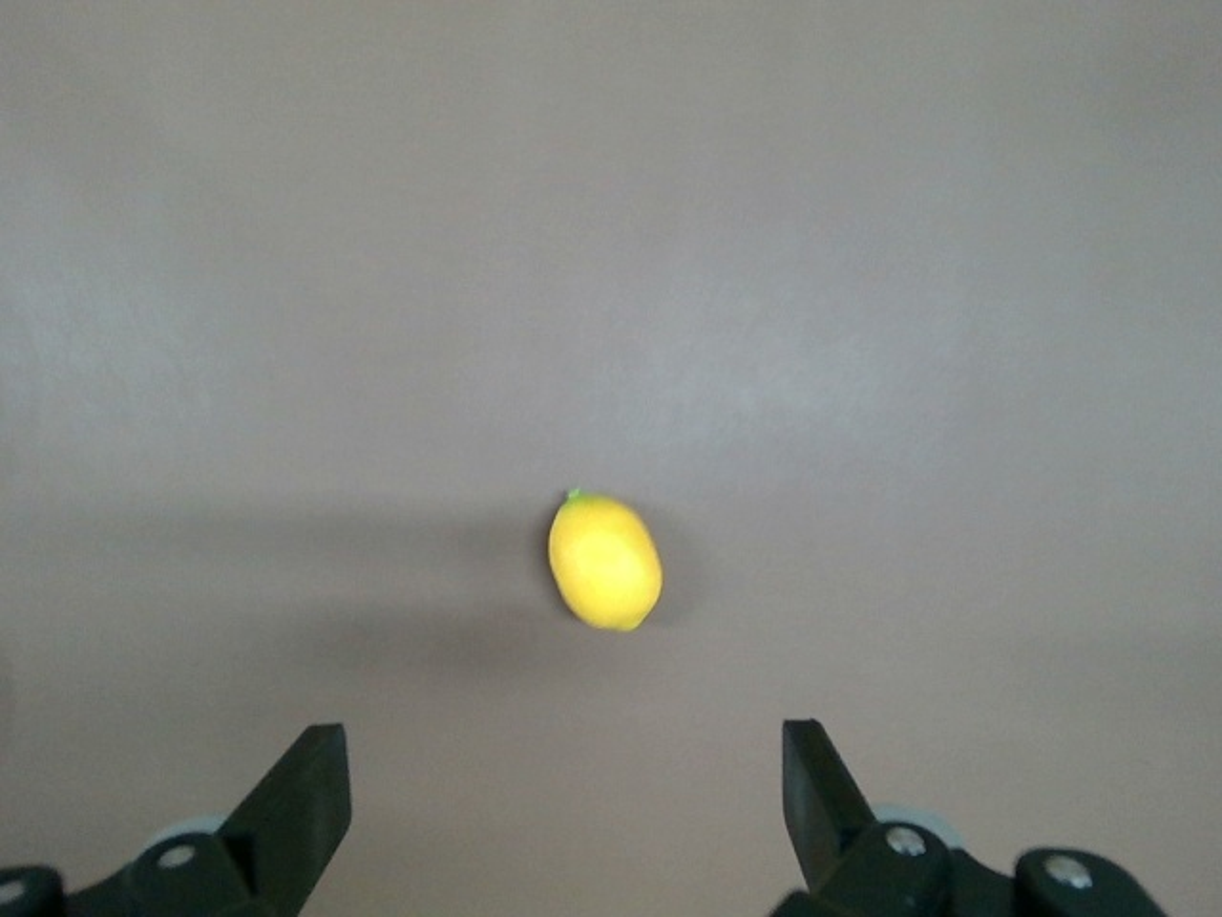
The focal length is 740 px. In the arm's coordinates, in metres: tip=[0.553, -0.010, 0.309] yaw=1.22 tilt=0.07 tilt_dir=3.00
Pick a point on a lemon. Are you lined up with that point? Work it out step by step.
Lemon: at (600, 545)
Spot straight below the gripper: (600, 540)
Offset right in the image ≈ 0.000 m
Offset up in the image ≈ -0.002 m
Image right, in the arm's axes = (cos(yaw), sin(yaw)) = (cos(1.22), sin(1.22)) = (0.344, 0.939)
Image up, in the arm's axes = (-sin(yaw), cos(yaw)) = (-0.939, 0.344)
Move = offset right · image right + offset up · image up = 0.000 · (0.344, 0.939) + (-0.002) · (-0.939, 0.344) = (0.002, -0.001) m
Target = tip + move = (0.553, -0.010) + (0.002, -0.001) = (0.555, -0.011) m
Length of the move = √(0.002² + (-0.001)²) = 0.002 m
Lined up (within 0.02 m)? 0.002 < 0.02, so yes
